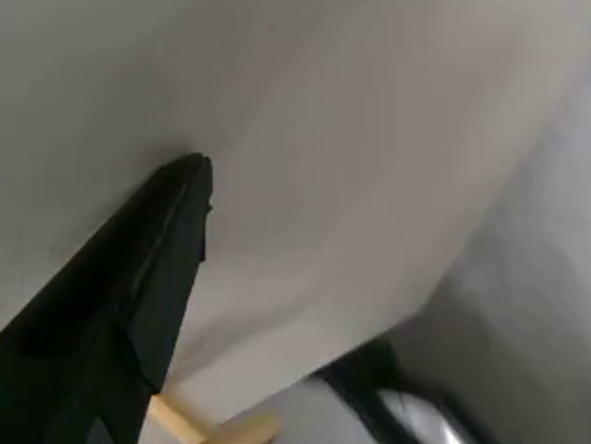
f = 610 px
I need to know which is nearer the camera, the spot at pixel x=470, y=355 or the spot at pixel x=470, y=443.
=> the spot at pixel x=470, y=443
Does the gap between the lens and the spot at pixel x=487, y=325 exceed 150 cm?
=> no
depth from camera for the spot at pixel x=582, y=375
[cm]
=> The spot at pixel x=582, y=375 sits about 67.5 cm away.
